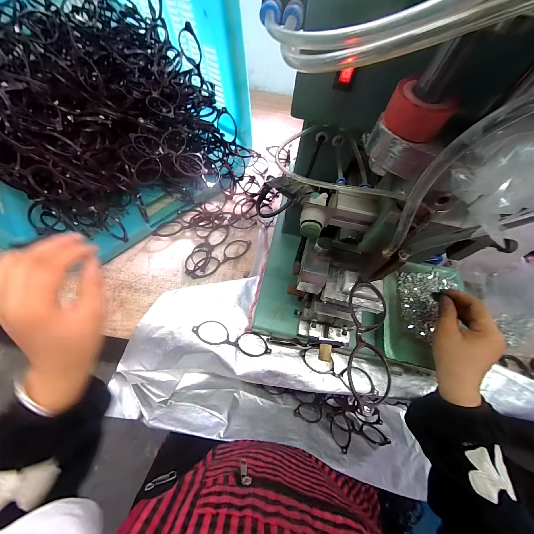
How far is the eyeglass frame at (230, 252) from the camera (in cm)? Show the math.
Endpoints: (189, 277), (249, 240)
Real size ≈ 16.1 cm
Size in pixels = √((249 - 189)² + (277 - 240)²) = 70 px
Focal length ≈ 230 px
Depth = focal length · real size / size in pixels = 230 · 16.1 / 70 = 52.9 cm
